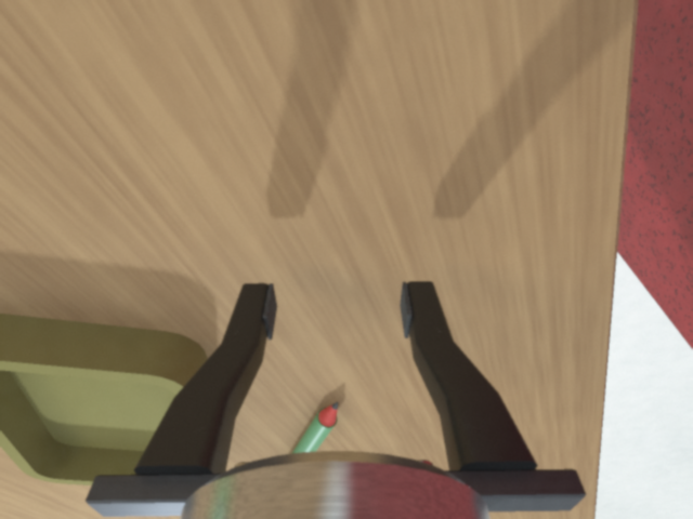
How far apart, point to point, are point (178,62) and the tray at (82,410)?

That's roughly 20.3 cm.

Say the depth of the tray at (82,410).

Looks like 22.1 cm.

In this picture, how far from the camera is the marker at (318,429)?

I'd say 21.9 cm.

Give the depth of point (4,40) relative to the camera.

Maybe 10.3 cm.

